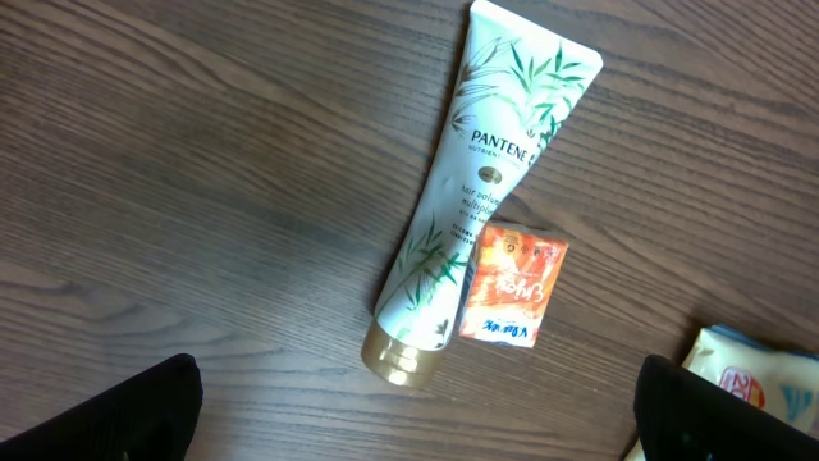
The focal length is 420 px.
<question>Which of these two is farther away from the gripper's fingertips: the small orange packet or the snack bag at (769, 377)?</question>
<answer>the snack bag</answer>
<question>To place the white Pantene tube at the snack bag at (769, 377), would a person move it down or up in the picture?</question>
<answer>down</answer>
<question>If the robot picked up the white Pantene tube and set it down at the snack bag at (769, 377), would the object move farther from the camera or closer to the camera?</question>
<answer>farther</answer>
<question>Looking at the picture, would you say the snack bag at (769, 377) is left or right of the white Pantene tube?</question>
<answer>right</answer>
